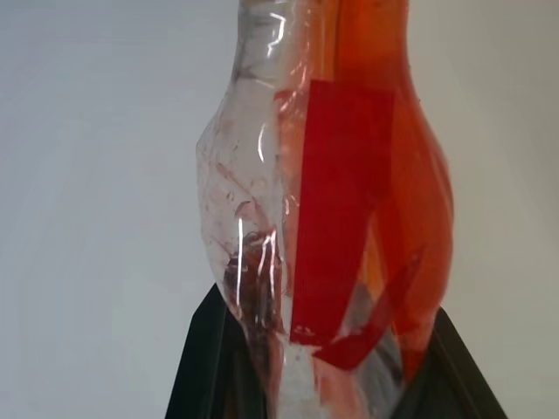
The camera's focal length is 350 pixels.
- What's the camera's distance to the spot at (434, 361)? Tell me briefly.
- Along the camera's viewing axis, the spot at (434, 361) is 6.9 centimetres out.
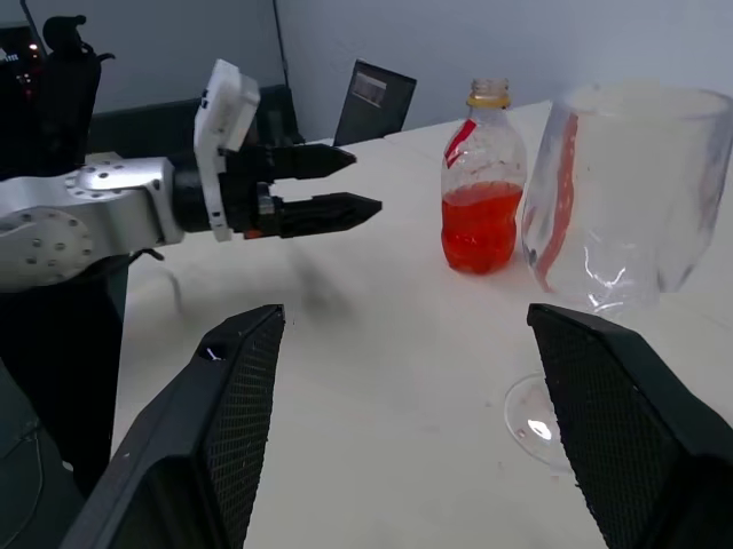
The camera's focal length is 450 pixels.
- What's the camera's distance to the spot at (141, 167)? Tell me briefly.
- Along the camera's viewing axis, the spot at (141, 167) is 30.0 centimetres out.
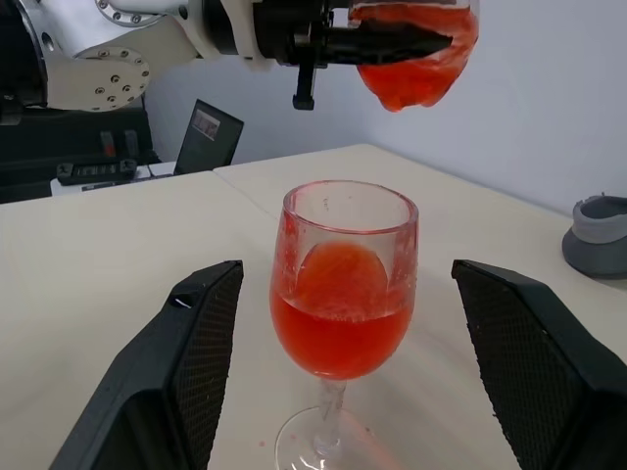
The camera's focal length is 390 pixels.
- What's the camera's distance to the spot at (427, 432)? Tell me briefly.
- Along the camera's viewing axis, the spot at (427, 432) is 26.6 centimetres out.
